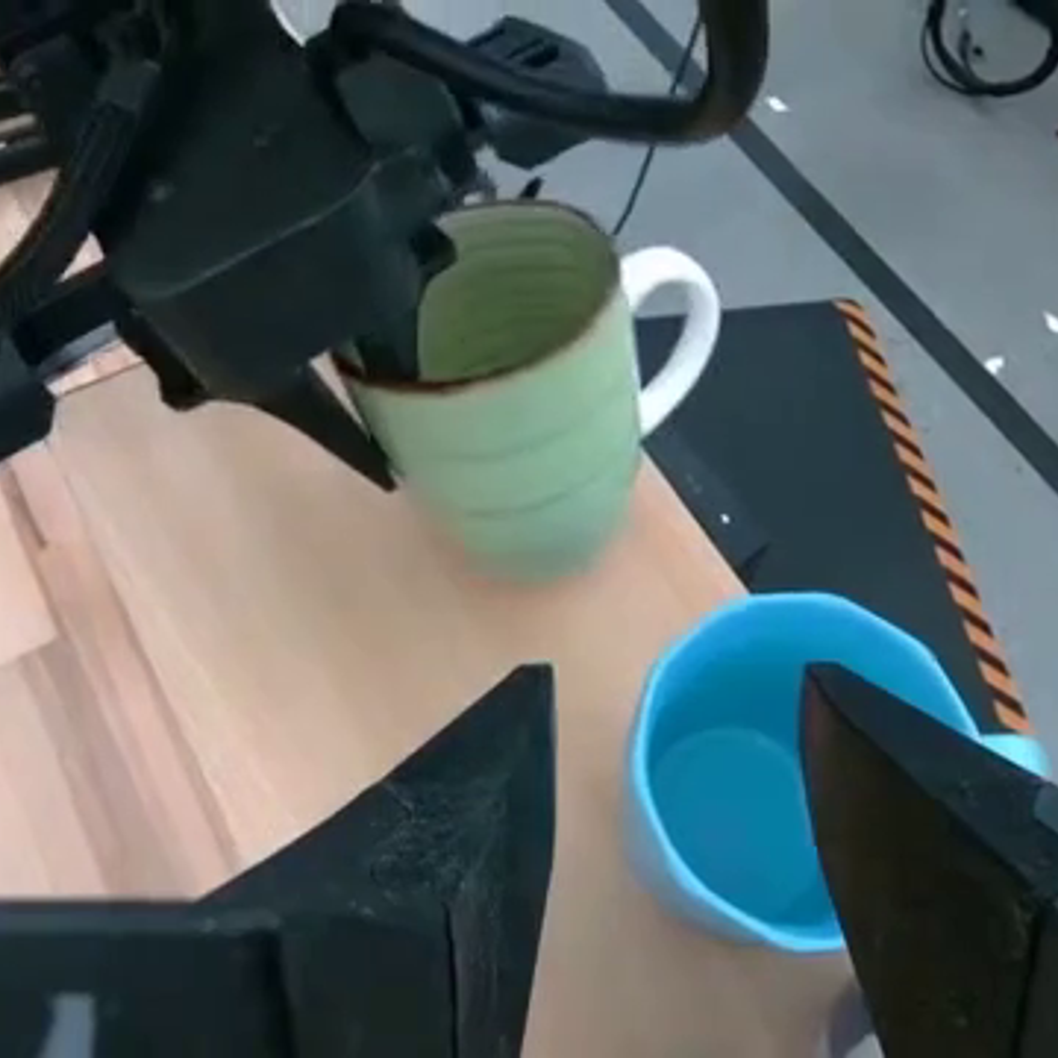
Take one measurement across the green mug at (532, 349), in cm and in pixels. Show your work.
Physical size ≈ 9.9 cm
Endpoints: (441, 521), (598, 228)
Apparent size = √((598 − 441)² + (521 − 228)²) = 332 px
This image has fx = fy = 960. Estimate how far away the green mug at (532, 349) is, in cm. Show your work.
Depth = focal length × physical size / apparent size = 960 × 9.9 / 332 = 28.6 cm
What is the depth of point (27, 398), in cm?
21.8
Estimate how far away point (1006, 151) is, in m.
1.958
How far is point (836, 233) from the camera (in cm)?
180.6
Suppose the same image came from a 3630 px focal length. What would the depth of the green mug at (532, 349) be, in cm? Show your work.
Depth = focal length × physical size / apparent size = 3630 × 9.9 / 332 = 108.2 cm
